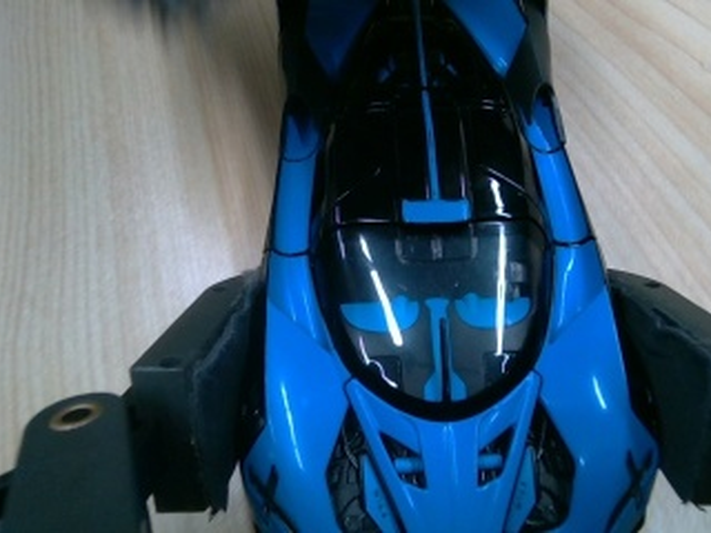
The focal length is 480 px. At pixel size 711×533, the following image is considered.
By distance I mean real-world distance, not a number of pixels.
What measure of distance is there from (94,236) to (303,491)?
0.092 metres

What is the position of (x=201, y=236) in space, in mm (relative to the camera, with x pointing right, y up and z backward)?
(-38, 8, -124)

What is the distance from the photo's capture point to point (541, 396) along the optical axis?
0.068 meters

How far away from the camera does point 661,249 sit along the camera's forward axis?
114 mm

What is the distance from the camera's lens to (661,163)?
0.416ft

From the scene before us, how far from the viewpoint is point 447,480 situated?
0.064 metres

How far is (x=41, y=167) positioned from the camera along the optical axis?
5.46 inches

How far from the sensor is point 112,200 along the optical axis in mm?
132

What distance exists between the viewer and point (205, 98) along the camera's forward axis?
0.148m

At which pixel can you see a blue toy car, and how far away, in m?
(436, 289), 0.072 m

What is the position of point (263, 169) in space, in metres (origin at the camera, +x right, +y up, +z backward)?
(-0.025, 0.026, -0.134)

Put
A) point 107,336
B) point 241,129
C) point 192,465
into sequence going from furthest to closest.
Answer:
point 241,129
point 107,336
point 192,465

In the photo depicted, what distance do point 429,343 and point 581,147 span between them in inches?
3.62

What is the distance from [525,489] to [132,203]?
0.378ft

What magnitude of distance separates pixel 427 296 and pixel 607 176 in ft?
0.275

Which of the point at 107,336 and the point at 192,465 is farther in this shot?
the point at 107,336

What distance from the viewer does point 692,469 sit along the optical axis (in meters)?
0.062
